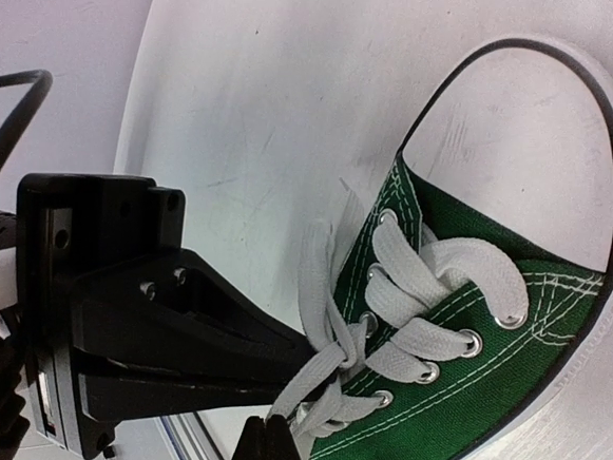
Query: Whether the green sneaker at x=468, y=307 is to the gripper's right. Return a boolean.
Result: true
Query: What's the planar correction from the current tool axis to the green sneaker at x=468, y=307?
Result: It's 5.2 centimetres to the right and 3.4 centimetres up in the gripper's frame.
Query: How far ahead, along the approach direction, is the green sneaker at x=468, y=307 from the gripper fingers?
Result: The green sneaker at x=468, y=307: 0.9 centimetres.
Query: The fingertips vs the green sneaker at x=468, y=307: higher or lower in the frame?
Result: The fingertips are lower in the frame.
